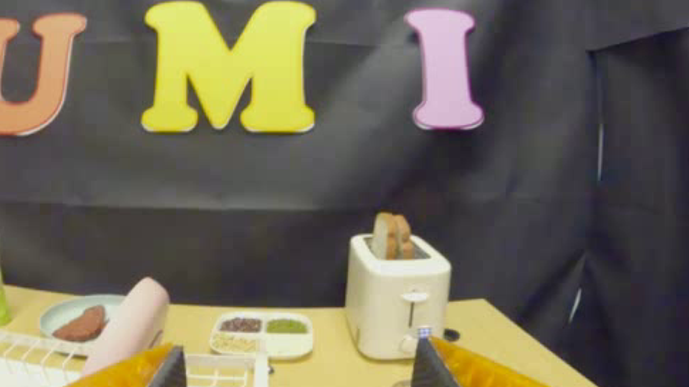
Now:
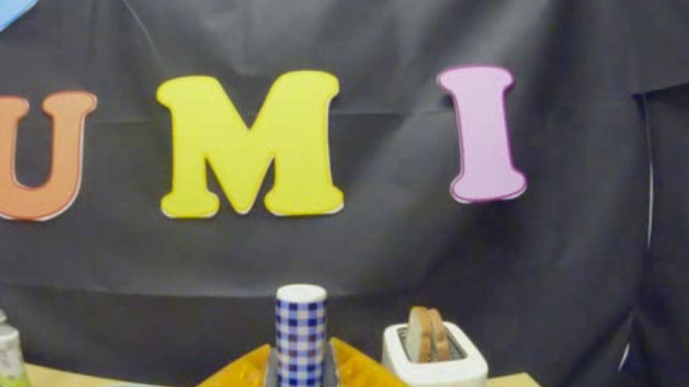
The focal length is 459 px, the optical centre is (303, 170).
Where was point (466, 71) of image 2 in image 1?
[432, 13]
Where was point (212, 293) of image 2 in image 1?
[184, 206]
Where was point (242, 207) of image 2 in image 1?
[218, 122]
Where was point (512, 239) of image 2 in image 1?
[470, 171]
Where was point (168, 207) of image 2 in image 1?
[148, 120]
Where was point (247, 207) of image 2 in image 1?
[224, 122]
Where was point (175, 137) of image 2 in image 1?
[160, 55]
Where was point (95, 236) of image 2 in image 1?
[75, 150]
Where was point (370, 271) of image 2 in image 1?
[336, 187]
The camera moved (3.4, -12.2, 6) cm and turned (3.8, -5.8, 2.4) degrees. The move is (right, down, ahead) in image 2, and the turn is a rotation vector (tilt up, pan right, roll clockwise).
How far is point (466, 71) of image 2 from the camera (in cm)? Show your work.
Match in image 1: (432, 13)
Lens distortion: too large to triangulate
Depth by eye ≈ 87.7 cm
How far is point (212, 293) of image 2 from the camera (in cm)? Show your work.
Match in image 1: (184, 206)
Lens distortion: too large to triangulate
Depth by eye ≈ 84.7 cm
